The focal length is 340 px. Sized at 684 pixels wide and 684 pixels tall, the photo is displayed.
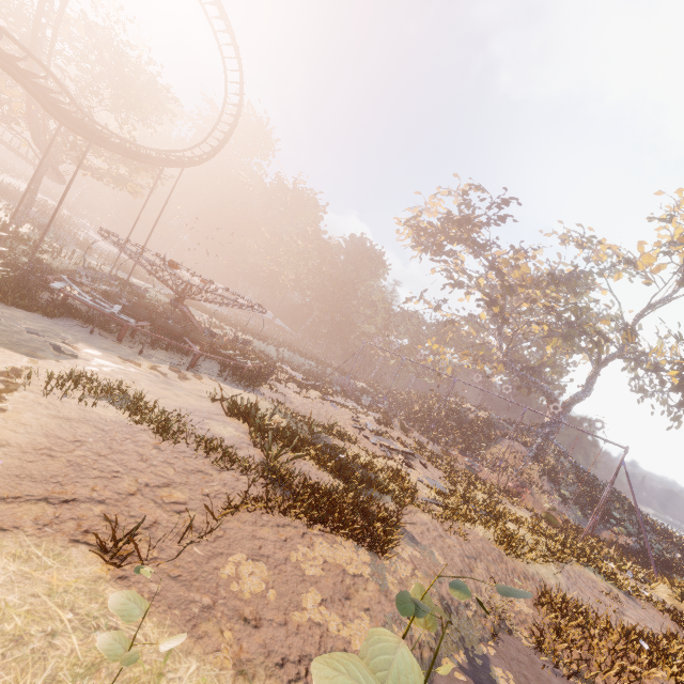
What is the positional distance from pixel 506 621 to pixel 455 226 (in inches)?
1251

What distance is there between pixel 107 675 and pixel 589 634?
10431 millimetres

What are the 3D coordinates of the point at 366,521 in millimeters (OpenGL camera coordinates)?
(578, -4302, -8219)

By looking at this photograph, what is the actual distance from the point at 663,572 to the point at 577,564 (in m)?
16.0

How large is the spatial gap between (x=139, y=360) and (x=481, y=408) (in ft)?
117

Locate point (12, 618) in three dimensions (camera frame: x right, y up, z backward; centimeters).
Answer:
(-320, -268, -332)

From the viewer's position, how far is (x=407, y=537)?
30.1ft

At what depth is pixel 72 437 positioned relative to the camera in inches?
263

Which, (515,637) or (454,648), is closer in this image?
(454,648)

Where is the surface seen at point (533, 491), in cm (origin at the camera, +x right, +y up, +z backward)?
(1519, -1180, -2708)

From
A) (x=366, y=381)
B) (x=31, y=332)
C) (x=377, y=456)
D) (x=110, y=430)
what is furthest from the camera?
(x=366, y=381)

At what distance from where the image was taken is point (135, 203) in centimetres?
6938

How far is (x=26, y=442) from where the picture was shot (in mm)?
5879

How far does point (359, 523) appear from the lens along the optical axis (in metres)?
8.22

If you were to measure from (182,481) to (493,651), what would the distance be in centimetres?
725

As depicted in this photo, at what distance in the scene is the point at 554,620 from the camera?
8883 mm

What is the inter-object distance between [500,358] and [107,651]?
40.8 metres

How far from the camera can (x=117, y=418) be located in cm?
820

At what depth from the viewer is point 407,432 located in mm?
29594

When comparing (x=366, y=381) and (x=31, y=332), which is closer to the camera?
(x=31, y=332)

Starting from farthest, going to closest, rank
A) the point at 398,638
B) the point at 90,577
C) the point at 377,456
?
the point at 377,456 → the point at 90,577 → the point at 398,638

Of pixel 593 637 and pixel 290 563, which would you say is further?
pixel 593 637

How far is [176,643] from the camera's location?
257 cm
